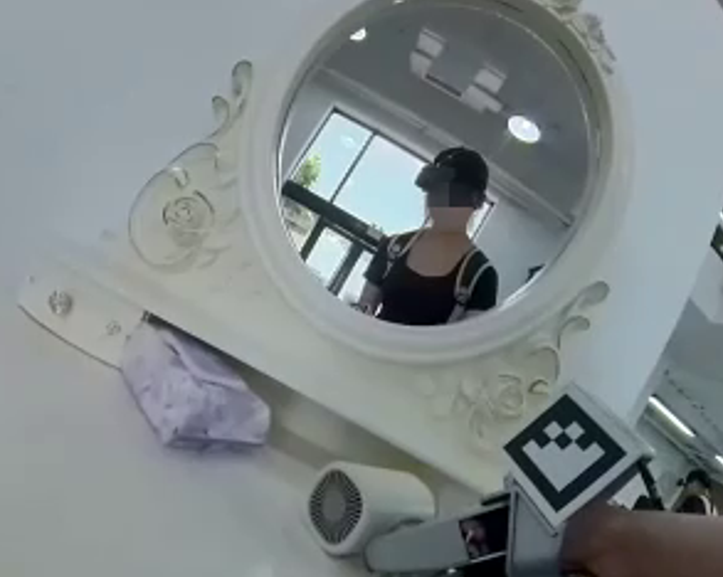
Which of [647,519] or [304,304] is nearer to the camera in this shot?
[647,519]

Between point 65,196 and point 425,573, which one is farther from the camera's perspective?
point 65,196

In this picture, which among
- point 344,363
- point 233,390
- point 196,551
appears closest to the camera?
point 196,551

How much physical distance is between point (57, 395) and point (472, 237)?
0.527m

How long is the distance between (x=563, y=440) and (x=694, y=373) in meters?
4.668

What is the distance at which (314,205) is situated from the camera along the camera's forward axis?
0.526m

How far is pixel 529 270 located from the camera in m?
0.529

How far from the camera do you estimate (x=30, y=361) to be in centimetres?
28.7

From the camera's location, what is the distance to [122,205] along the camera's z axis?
1.596ft

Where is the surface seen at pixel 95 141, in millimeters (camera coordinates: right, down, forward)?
(-385, -237, 499)

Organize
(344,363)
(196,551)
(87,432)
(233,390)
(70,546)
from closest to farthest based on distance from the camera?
(70,546)
(196,551)
(87,432)
(233,390)
(344,363)

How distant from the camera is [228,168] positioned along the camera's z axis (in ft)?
1.632

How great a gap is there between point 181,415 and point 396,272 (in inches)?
13.45

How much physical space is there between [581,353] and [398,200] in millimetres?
353

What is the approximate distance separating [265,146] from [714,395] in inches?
196.20

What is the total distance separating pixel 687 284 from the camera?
0.566 metres

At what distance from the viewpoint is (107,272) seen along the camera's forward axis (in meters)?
0.471

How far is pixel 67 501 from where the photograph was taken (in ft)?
0.545

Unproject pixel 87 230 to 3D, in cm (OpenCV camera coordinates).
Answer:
(-38.5, -10.2, 48.3)

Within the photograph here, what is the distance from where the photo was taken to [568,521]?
155 mm

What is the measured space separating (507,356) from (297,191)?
36.8 cm

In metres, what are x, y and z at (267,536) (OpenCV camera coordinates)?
(-0.074, 0.182, 0.233)
